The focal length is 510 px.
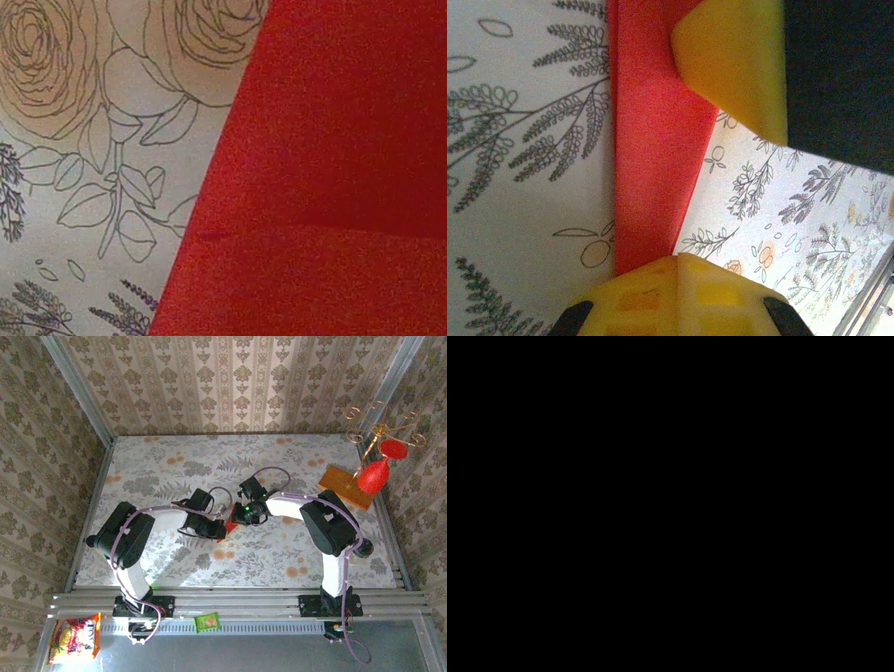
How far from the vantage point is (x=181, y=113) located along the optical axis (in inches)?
3.26

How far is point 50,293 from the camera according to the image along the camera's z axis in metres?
0.113

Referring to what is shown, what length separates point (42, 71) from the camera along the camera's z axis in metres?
0.099

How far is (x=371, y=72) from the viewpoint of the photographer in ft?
0.206

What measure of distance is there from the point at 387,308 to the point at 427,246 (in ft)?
0.035

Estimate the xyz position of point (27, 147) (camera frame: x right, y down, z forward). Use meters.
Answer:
(-0.040, -0.004, 0.106)

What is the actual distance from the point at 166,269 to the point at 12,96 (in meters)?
0.048

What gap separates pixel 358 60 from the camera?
0.063 m

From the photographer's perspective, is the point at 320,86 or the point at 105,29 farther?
the point at 105,29

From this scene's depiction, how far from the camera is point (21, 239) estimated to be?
0.115 m

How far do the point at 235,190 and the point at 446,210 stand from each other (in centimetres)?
3.0

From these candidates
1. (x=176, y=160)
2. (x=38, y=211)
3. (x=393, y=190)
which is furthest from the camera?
(x=38, y=211)

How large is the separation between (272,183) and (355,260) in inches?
0.62

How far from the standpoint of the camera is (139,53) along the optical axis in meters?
0.085

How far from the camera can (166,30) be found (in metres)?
0.081

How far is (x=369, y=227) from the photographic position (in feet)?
0.218

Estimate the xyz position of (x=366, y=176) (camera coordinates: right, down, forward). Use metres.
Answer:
(0.018, 0.001, 0.065)

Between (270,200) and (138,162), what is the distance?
2.8 cm

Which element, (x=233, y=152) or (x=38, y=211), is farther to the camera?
(x=38, y=211)

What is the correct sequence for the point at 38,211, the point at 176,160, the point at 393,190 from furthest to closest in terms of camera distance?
the point at 38,211
the point at 176,160
the point at 393,190

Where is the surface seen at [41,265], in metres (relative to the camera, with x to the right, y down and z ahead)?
(-0.041, 0.022, 0.113)

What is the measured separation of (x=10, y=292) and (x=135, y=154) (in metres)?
0.059

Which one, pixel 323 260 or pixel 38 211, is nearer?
pixel 323 260
